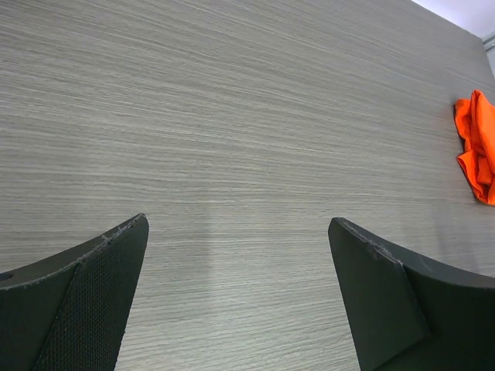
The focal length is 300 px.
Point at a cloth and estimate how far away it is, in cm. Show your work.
Position in the image: (475, 112)
Opposite edges: (475, 90), (475, 195)
Size in the image = 195 − 90 = 105 px
True size ≈ 19.0 cm
Depth = focal length × true size / size in the image = 300 × 19.0 / 105 = 54.3 cm
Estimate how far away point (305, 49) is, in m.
0.408
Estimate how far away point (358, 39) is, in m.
0.476
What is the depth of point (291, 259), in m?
0.308
